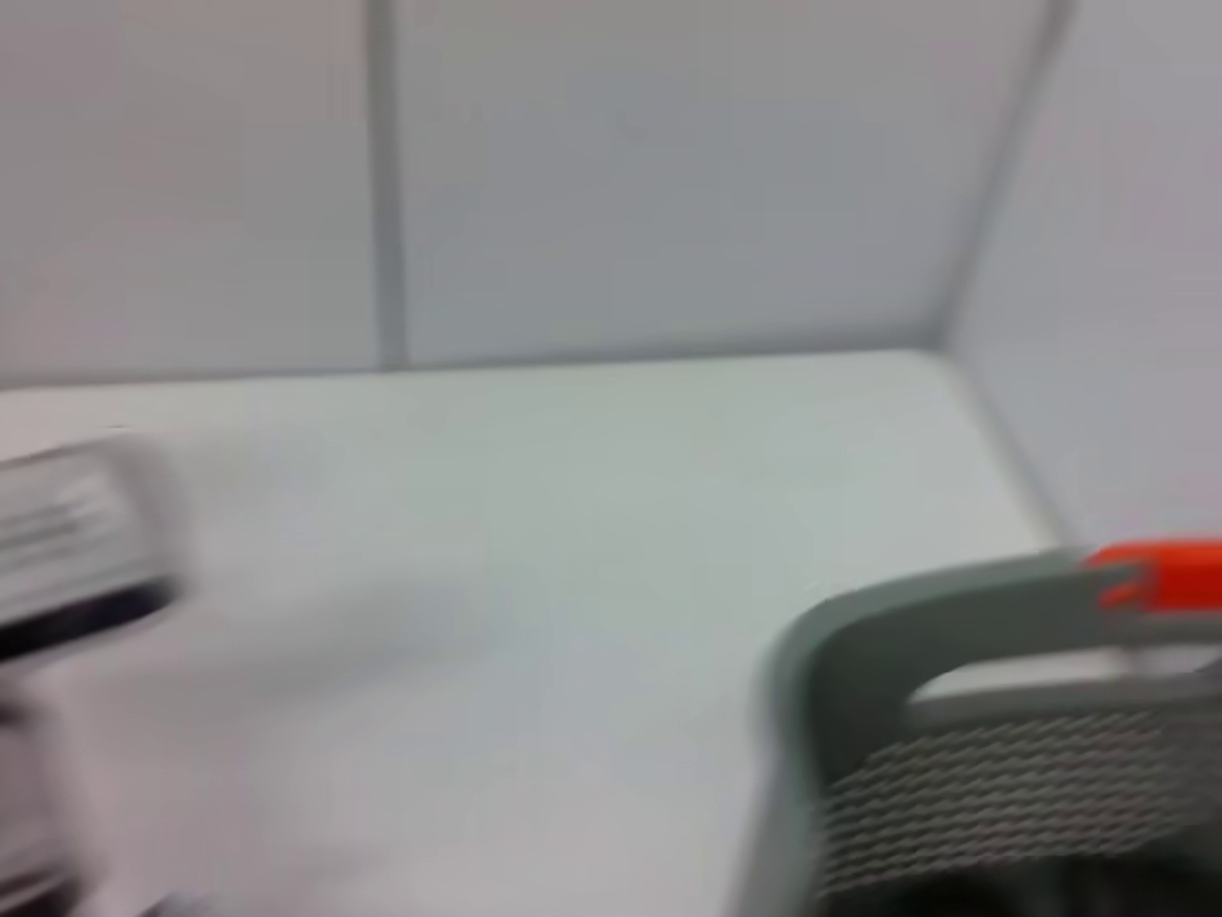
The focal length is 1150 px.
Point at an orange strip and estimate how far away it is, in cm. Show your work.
Position in the image: (1156, 570)
Opposite edges: (1154, 541), (1154, 610)
Apparent size = 610 - 541 = 69 px
Actual size ~ 2.1 cm
Depth = focal length * actual size / apparent size = 1150 * 2.1 / 69 = 35.0 cm
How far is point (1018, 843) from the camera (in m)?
0.44
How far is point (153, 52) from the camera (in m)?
0.54
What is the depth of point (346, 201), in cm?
60.3
